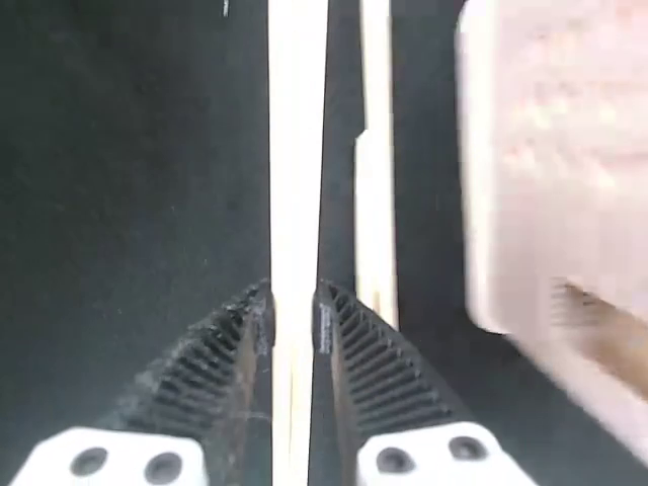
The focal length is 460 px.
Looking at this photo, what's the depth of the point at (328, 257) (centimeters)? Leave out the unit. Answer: 19.3
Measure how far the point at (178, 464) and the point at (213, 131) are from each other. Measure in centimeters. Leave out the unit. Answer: 12.8
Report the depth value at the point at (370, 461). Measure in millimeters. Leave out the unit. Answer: 73
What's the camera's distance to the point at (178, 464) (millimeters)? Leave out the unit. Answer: 72
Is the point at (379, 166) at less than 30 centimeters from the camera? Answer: Yes.
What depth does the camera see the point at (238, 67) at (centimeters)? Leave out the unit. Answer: 16.8
